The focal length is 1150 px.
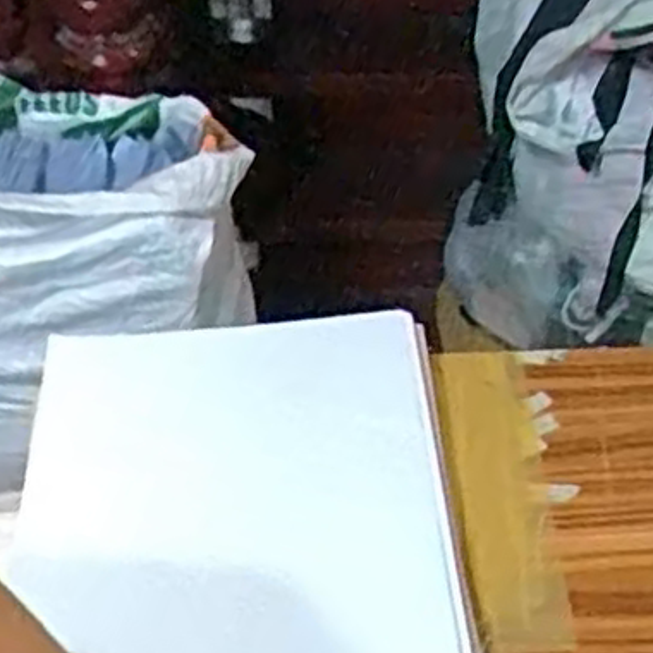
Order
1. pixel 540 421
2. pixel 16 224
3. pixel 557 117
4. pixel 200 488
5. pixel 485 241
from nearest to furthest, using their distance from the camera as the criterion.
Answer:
pixel 200 488, pixel 540 421, pixel 16 224, pixel 557 117, pixel 485 241

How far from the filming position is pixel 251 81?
7.175ft

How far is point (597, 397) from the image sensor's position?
647 mm

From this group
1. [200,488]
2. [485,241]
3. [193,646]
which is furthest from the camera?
[485,241]

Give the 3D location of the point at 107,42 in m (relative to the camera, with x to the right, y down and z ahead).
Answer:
(-0.265, -0.347, 1.423)

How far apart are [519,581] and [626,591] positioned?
0.05m

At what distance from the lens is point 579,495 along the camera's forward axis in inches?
23.47

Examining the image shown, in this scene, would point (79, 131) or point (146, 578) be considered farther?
point (79, 131)

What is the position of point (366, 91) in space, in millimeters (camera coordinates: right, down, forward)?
(69, -398, 1943)

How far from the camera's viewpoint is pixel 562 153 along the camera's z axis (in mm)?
1366

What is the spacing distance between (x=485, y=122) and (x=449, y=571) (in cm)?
119.9

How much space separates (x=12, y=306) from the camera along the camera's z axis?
50.72 inches

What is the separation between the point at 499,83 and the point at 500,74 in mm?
15

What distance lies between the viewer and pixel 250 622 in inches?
20.60

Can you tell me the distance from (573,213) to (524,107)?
14.7cm

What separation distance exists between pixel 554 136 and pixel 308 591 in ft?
3.07

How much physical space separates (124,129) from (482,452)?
0.93 m

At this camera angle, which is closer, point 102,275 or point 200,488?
point 200,488

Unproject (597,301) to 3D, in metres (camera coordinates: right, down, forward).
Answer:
(0.330, -0.030, 1.378)

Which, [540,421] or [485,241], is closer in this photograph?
[540,421]

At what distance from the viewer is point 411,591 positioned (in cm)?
51.8

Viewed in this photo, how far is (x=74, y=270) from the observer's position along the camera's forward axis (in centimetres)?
125.6

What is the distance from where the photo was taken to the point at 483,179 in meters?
1.51
